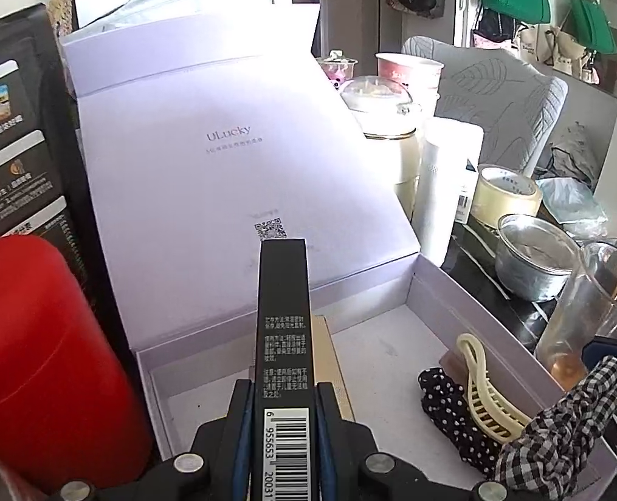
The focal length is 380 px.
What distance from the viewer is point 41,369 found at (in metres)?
0.113

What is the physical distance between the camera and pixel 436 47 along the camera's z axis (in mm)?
718

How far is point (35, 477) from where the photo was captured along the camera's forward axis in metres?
0.113

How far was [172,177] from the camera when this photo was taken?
0.248 m

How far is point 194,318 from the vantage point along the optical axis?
0.220 metres

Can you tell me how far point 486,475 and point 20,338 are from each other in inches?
10.08

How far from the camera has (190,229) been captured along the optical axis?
9.38 inches

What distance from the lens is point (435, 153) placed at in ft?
0.965

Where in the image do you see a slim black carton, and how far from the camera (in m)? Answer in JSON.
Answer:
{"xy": [284, 370], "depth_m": 0.109}

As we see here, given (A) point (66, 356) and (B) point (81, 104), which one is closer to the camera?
(A) point (66, 356)

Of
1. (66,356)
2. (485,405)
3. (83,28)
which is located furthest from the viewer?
(83,28)

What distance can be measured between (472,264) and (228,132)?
0.273 metres

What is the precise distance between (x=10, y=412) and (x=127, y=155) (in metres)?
0.198

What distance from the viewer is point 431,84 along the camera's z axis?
1.370ft

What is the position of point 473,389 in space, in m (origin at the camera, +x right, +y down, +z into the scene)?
(0.110, 0.087, 0.215)

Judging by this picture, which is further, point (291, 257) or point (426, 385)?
point (426, 385)

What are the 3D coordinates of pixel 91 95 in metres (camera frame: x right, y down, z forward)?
(-0.178, -0.138, 0.258)

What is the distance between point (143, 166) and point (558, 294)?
0.406 m
